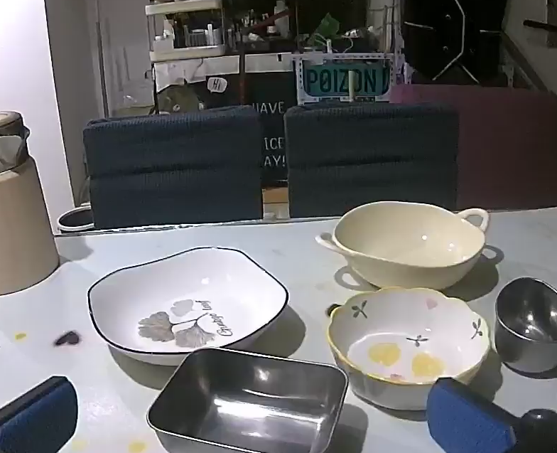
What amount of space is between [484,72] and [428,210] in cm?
162.2

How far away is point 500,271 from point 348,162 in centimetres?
54.2

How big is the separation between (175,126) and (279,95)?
1174 millimetres

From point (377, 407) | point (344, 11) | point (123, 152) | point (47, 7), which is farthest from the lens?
point (344, 11)

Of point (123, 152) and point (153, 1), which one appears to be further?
point (153, 1)

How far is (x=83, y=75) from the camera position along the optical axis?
2323 mm

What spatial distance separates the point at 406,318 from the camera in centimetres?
52.7

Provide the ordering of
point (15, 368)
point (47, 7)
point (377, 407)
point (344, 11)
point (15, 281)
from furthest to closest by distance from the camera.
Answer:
1. point (344, 11)
2. point (47, 7)
3. point (15, 281)
4. point (15, 368)
5. point (377, 407)

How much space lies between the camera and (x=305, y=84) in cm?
213.6

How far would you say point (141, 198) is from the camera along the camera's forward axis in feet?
3.75

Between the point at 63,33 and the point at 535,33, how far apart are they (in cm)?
204.9

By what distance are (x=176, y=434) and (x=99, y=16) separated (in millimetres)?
2456

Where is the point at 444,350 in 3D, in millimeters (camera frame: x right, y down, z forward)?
(161, 118, 487)

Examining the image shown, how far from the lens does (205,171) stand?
111.9cm

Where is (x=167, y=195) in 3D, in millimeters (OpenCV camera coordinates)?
(-241, -67, 1140)

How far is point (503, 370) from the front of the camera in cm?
45.7

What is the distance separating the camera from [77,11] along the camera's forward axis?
2219 millimetres

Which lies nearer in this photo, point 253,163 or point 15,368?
point 15,368

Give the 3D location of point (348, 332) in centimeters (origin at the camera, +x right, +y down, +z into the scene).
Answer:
(6.8, 10.2, 50.4)

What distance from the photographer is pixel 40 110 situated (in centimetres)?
208.2

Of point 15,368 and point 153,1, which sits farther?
point 153,1

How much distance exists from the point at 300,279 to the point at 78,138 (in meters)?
1.95

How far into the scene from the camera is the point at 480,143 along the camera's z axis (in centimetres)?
201.2
